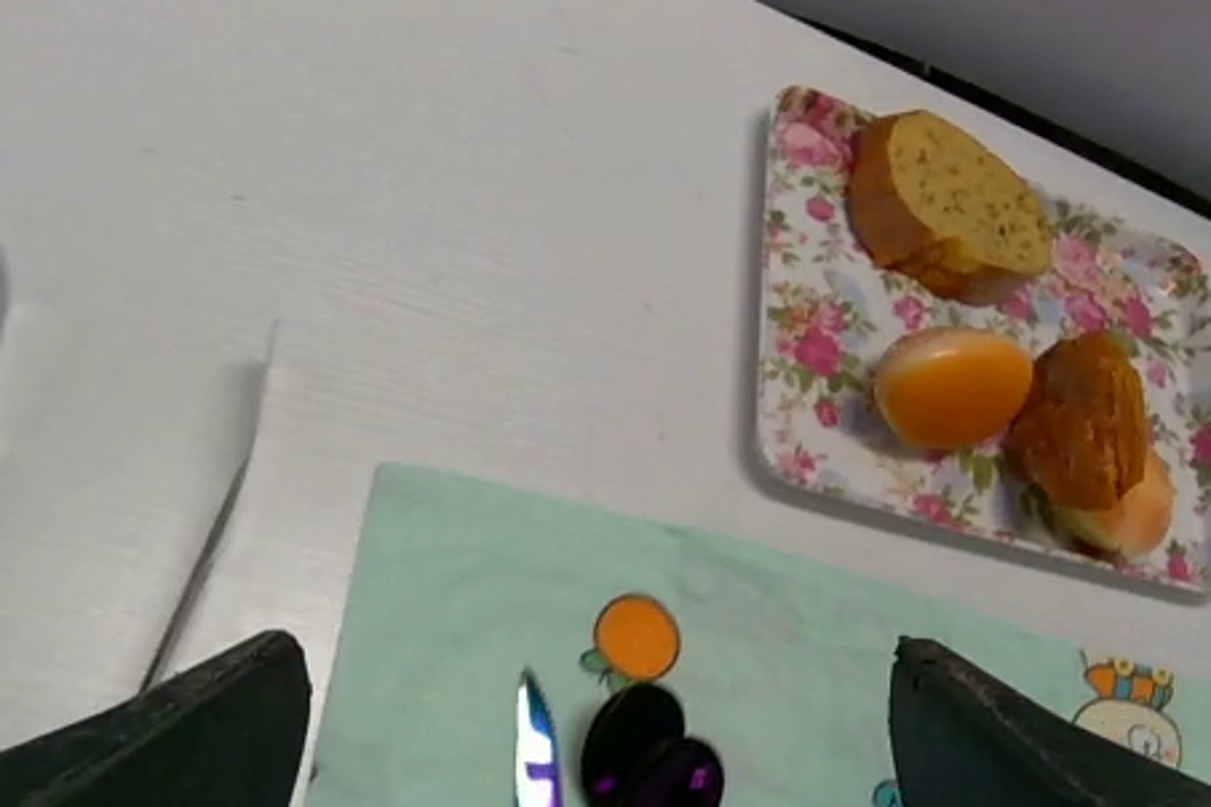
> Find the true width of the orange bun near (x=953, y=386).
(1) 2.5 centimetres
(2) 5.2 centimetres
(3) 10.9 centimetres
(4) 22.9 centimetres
(2) 5.2 centimetres
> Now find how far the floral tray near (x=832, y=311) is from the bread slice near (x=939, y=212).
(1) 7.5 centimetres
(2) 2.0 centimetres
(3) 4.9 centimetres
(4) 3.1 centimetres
(1) 7.5 centimetres
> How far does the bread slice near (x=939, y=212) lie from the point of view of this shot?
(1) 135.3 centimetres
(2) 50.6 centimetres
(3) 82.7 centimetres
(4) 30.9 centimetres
(2) 50.6 centimetres
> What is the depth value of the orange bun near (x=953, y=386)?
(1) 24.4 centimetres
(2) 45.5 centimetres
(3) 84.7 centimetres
(2) 45.5 centimetres
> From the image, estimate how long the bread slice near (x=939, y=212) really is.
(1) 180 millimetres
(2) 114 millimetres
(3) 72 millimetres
(2) 114 millimetres
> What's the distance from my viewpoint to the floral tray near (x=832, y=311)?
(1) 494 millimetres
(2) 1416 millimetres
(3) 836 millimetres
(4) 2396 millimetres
(1) 494 millimetres
